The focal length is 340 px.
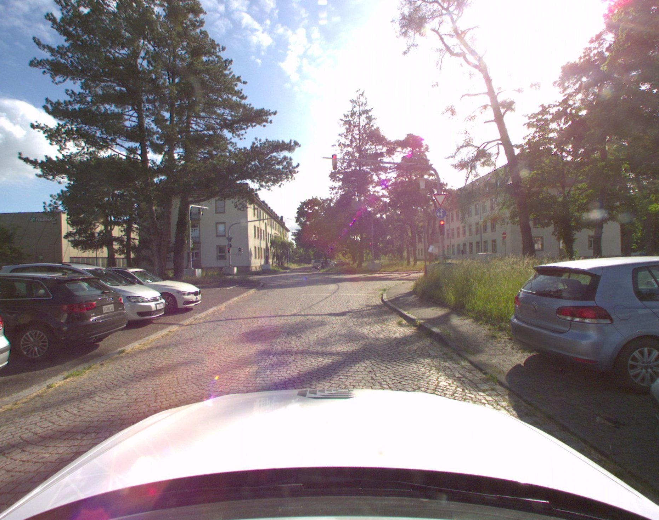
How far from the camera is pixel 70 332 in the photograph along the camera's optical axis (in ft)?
18.3

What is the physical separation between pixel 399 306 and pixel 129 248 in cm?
4250

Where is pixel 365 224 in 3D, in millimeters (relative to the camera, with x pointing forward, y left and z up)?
(44822, -4618, 4508)

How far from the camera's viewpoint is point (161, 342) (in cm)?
707

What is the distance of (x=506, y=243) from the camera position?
54.7m

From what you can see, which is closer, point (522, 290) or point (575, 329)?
point (575, 329)

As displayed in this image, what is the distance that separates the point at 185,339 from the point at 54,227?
5876 centimetres

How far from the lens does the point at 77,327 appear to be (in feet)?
18.6

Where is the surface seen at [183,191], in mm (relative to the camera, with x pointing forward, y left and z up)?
(20448, 8828, 4057)

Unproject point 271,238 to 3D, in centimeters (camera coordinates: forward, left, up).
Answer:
(7547, 1303, 463)

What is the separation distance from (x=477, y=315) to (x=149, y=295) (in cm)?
812

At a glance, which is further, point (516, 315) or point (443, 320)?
point (443, 320)

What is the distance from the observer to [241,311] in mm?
10965

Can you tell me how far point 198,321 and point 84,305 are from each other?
13.2 ft

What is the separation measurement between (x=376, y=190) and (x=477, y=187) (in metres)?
19.7

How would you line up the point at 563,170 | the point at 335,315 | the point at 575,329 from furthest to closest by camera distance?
the point at 563,170
the point at 335,315
the point at 575,329

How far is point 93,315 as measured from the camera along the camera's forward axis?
5.98 meters

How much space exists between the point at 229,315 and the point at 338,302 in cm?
416

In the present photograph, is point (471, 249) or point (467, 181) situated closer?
point (467, 181)

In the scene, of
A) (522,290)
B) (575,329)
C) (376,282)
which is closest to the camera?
(575,329)

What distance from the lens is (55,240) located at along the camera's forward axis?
167ft

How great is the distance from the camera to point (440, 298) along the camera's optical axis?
10.9 m

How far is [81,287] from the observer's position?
690 cm
